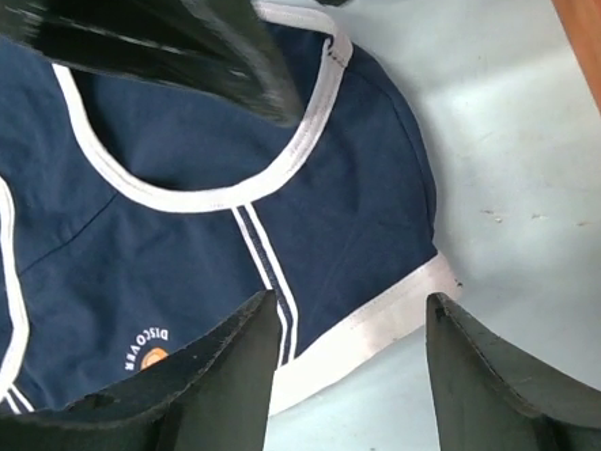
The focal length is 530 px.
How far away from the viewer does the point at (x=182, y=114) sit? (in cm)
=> about 23.0 cm
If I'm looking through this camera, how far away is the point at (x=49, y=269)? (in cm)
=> about 26.0 cm
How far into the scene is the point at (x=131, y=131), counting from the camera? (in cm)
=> about 24.2 cm
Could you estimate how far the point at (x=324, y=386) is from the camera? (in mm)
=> about 189 mm
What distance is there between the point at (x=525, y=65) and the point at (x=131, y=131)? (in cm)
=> about 16.5 cm
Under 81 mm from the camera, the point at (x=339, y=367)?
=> no
